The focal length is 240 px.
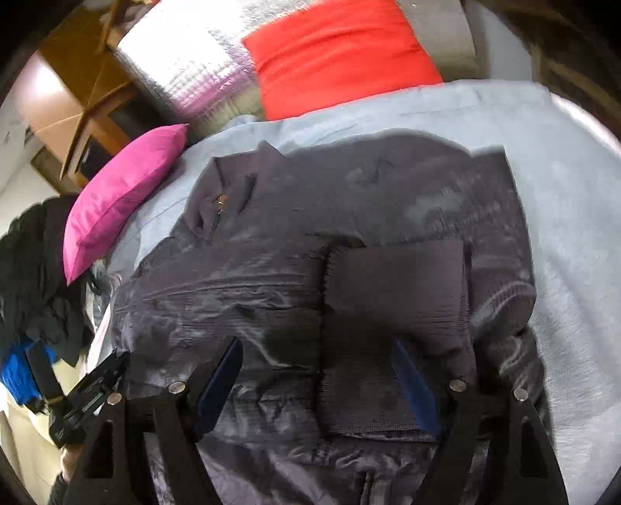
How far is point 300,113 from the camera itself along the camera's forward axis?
396 millimetres

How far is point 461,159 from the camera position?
13.0 cm

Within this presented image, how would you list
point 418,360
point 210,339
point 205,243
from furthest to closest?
point 205,243 → point 210,339 → point 418,360

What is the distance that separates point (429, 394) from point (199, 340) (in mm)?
150

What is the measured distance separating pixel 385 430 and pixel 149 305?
0.233m

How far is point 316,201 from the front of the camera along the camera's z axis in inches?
7.40

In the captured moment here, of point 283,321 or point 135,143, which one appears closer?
point 283,321

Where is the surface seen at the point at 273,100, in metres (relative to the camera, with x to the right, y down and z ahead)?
(-0.092, -0.373, 0.420)

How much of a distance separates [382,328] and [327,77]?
0.489 metres

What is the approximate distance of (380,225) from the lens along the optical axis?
0.473ft

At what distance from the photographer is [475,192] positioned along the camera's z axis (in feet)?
0.376

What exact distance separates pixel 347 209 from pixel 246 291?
8.9 cm

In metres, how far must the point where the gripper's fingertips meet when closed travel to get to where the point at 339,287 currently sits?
0.030

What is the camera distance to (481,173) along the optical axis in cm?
11.6

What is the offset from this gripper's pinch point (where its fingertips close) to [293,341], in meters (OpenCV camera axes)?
(-0.013, 0.001, -0.006)

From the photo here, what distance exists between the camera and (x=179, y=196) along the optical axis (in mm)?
343

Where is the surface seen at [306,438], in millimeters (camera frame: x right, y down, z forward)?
(-5, 91, 108)

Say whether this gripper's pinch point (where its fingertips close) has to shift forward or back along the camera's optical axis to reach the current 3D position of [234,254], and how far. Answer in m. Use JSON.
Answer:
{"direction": "forward", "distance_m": 0.041}

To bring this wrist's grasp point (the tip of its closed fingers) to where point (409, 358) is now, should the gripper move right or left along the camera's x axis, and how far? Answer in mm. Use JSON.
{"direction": "right", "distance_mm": 36}

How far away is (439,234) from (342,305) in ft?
0.222

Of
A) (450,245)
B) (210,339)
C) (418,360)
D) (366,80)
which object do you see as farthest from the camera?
(366,80)

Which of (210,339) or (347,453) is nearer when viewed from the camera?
(347,453)

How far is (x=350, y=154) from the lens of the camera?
19.4 cm

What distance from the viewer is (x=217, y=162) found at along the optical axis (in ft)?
1.091

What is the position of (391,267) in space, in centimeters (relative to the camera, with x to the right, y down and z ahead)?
(4.1, -0.2, 12.3)

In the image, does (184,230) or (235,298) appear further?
(184,230)

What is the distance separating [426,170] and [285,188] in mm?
130
